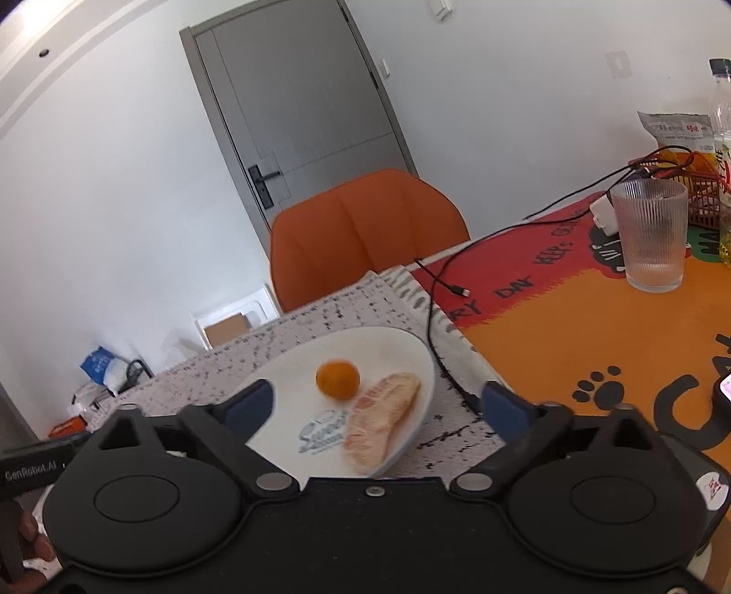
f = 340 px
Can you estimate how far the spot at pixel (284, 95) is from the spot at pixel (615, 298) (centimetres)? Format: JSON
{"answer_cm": 169.2}
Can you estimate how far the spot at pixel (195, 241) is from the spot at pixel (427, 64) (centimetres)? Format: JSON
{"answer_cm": 137.3}
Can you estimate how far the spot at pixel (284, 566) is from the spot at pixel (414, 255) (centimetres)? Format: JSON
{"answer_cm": 80.6}
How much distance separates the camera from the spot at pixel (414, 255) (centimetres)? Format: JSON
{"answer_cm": 82.1}
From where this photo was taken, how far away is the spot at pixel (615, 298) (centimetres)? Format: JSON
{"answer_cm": 27.9}
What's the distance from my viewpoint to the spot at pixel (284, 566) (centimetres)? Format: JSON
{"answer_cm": 3.6}
